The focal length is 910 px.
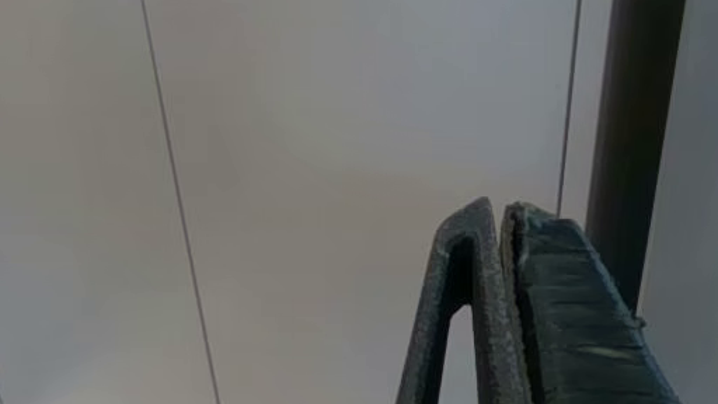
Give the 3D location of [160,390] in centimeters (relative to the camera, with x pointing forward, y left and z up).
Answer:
(92.4, 19.9, -19.2)

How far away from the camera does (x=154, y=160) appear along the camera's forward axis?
0.754m

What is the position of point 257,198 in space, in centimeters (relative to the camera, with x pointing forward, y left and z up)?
(72.3, 7.8, 0.2)

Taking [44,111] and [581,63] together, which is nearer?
[581,63]

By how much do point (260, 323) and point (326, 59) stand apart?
0.935 feet

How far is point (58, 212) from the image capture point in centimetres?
84.6

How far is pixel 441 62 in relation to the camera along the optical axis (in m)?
0.581

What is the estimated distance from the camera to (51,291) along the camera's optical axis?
3.005ft

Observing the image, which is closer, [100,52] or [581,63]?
[581,63]

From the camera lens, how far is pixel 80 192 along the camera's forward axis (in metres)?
0.818

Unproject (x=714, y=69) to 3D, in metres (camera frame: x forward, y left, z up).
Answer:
(0.426, -0.171, 0.064)

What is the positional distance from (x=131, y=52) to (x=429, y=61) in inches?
9.67

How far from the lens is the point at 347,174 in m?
0.671

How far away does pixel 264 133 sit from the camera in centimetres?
67.9

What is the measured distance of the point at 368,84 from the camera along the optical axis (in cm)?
61.0

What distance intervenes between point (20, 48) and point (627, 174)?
487 millimetres

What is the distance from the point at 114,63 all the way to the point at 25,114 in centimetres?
12.4

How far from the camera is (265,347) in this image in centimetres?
81.7

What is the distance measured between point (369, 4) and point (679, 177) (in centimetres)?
22.6
